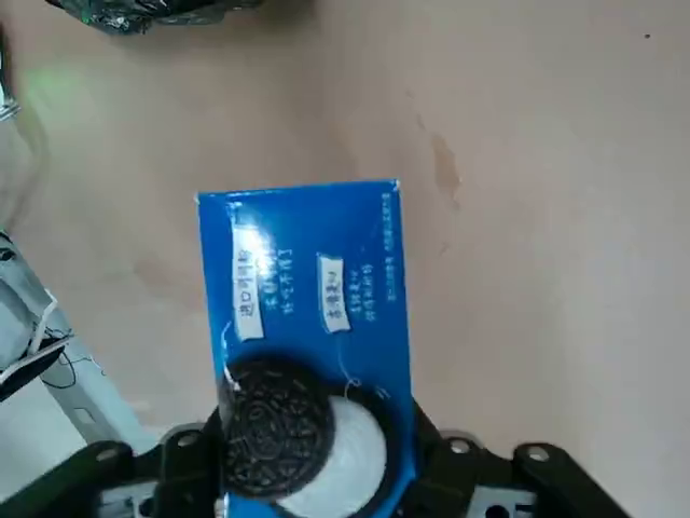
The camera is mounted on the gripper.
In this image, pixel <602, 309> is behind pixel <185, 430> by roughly 13.6 in.
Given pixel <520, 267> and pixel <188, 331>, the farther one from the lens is pixel <188, 331>.
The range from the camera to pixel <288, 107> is 17.7 in.
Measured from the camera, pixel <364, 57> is 15.9 in away.
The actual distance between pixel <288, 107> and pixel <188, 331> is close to 15.8 in.
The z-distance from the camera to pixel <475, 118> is 15.9 in.
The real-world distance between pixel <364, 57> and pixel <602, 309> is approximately 14.4 in.
